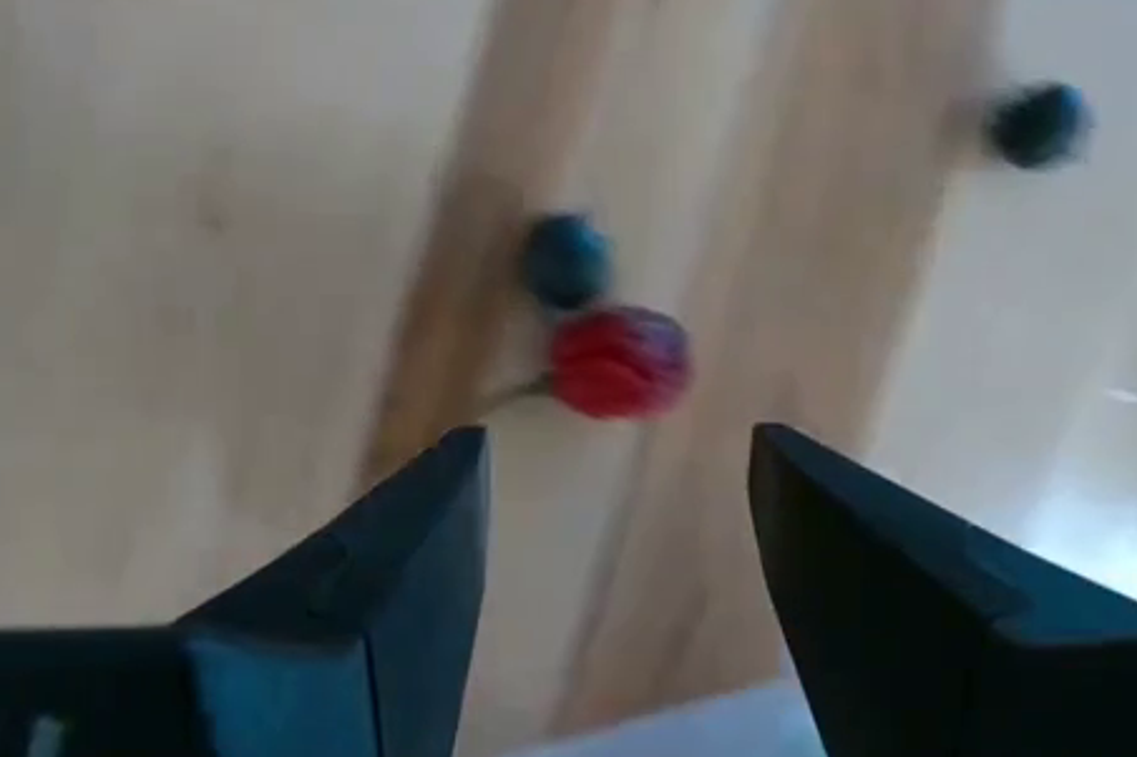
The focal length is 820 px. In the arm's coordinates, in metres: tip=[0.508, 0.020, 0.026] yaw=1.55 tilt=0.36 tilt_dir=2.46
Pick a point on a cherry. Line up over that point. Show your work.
Cherry: pixel (617, 358)
Spot straight below the gripper: (574, 420)
Error right in the picture: about 0.004 m
Error up in the picture: about 0.012 m
Picture right, in the arm's axes = (cos(yaw), sin(yaw)) = (cos(1.55), sin(1.55)) = (0.021, 1.000)
Picture up, in the arm's axes = (-sin(yaw), cos(yaw)) = (-1.000, 0.021)
Move = error right * picture right + error up * picture up = 0.004 * (0.021, 1.000) + 0.012 * (-1.000, 0.021) = (-0.012, 0.004) m
Target = tip + move = (0.508, 0.020) + (-0.012, 0.004) = (0.496, 0.024) m
Distance to move = sqrt((-0.012)^2 + 0.004^2) = 0.013 m
Lined up before the move (within 0.02 m)? 0.013 < 0.02, so yes
